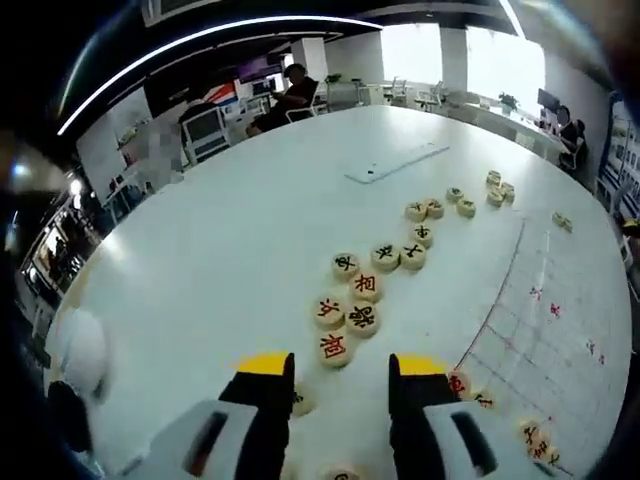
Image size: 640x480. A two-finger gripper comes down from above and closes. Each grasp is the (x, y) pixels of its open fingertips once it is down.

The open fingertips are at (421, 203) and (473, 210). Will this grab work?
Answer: No

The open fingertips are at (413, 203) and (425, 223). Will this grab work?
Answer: Yes

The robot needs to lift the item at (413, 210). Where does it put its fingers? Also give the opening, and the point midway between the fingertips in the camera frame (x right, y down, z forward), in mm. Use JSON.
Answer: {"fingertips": [[415, 201], [432, 223]], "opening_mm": 47, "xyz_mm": [109, -59, 239]}

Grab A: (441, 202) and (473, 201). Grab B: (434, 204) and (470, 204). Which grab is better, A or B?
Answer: A

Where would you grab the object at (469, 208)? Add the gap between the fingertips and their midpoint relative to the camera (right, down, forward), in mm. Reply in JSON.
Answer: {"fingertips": [[444, 186], [476, 223]], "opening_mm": 87, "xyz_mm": [170, -77, 246]}

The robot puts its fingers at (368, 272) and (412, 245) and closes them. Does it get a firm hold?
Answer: No

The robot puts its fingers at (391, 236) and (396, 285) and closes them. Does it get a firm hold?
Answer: Yes

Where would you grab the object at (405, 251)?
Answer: [[390, 241], [407, 276]]

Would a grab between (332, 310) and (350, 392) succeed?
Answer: No

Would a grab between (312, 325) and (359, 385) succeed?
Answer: No

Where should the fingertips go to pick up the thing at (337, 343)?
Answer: [[306, 354], [361, 346]]

